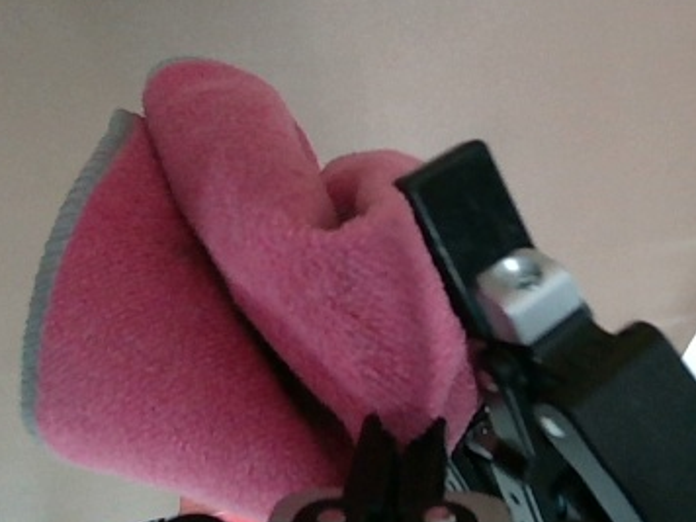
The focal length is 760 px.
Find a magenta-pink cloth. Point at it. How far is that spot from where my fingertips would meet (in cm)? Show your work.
Where the fingertips would meet: pixel (404, 488), depth ≈ 16.4 cm
Magenta-pink cloth: pixel (239, 300), depth ≈ 16.6 cm
Ahead = object depth - fingertip depth = 16.6 - 16.4 = 0.2 cm
Right of the fingertips ≈ -3.6 cm
Down from the fingertips ≈ -4.1 cm
Distance = sqrt(ahead^2 + right^2 + down^2) = sqrt(0.2^2 + (-3.6)^2 + (-4.1)^2) = 5.5 cm
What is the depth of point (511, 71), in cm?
53.6
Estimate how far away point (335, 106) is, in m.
0.520
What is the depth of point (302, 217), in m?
0.159
